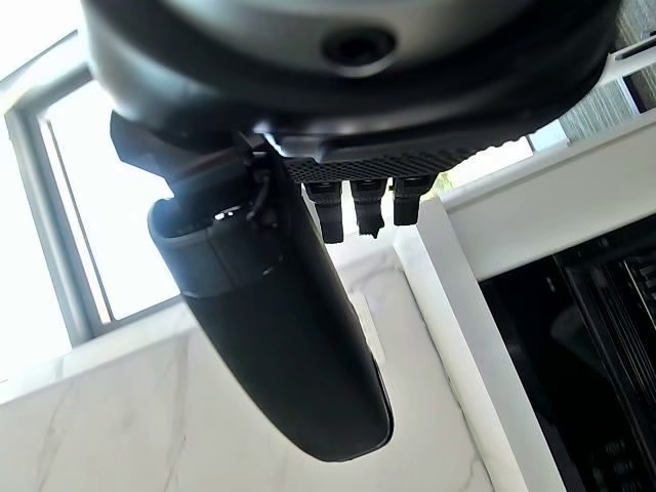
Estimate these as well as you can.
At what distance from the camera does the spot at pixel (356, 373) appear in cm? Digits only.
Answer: 7.2
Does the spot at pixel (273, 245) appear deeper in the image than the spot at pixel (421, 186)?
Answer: No
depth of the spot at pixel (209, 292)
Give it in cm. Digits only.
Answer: 6.1
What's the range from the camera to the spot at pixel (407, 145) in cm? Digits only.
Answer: 5.4
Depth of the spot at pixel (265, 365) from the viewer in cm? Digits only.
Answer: 6.8
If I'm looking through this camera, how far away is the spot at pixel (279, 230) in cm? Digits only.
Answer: 6.0
